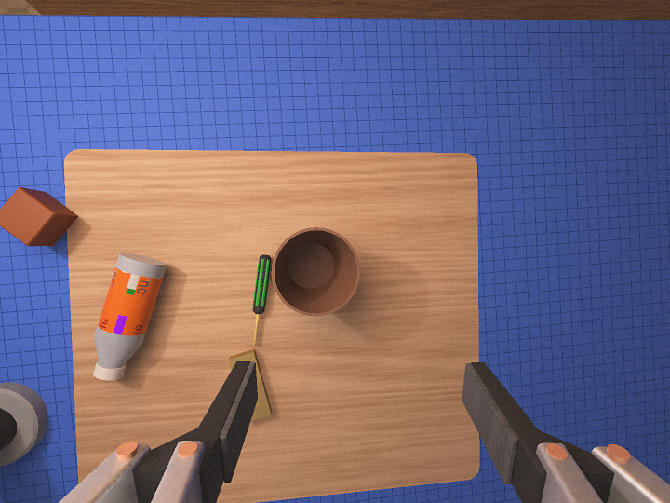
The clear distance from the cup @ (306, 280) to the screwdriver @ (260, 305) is 17 mm.
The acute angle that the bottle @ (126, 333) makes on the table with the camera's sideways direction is 73°.
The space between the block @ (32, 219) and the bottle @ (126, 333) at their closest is 72 mm.
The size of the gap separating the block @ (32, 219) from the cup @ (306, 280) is 241 mm.
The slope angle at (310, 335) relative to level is 0°.
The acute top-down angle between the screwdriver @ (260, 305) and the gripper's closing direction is 83°.
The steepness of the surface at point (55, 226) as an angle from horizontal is 90°.
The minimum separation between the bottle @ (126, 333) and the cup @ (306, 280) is 133 mm.
